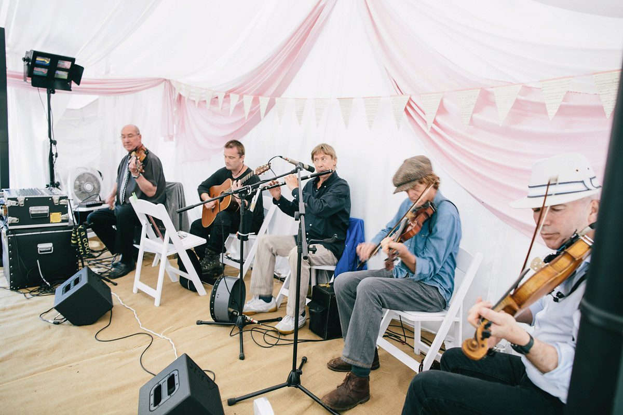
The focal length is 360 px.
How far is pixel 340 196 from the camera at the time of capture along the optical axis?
2854 millimetres

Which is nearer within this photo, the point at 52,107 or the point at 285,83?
the point at 285,83

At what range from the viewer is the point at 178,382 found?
5.01 ft

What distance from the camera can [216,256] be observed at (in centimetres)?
368

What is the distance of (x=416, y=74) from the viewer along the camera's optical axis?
2441 millimetres

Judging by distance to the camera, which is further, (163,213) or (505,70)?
(163,213)

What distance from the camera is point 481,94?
2.16 meters

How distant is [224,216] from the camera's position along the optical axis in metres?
3.55

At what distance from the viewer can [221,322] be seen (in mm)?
2727

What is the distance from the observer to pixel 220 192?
381 cm

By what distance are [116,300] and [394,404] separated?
97.3 inches

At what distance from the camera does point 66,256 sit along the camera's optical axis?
3406 mm

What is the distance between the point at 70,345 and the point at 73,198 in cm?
288

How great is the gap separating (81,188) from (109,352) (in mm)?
3236

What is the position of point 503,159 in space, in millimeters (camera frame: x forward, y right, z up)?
(2090, 1113, 278)

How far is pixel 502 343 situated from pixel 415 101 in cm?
166

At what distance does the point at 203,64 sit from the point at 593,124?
11.8ft

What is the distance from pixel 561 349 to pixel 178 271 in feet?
9.94

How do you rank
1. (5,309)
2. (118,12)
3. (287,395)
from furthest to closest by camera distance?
1. (118,12)
2. (5,309)
3. (287,395)

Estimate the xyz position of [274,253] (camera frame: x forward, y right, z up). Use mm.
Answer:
(3004, -305, -382)

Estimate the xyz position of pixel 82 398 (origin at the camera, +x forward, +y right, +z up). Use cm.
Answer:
(191, -121, -101)

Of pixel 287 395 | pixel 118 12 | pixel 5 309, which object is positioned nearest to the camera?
pixel 287 395

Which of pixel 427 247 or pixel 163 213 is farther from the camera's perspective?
pixel 163 213
